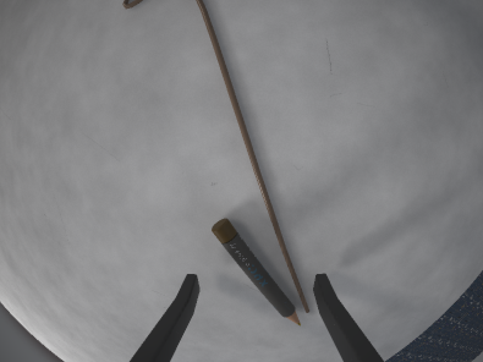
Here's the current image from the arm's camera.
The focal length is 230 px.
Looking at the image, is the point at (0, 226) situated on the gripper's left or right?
Left.
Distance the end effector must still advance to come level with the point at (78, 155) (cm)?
Approximately 2.4 cm.
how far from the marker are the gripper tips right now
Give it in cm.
Approximately 1.5 cm.
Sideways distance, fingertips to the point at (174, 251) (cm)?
6.4 cm to the left.
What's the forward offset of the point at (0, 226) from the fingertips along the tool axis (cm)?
Approximately 3.3 cm.
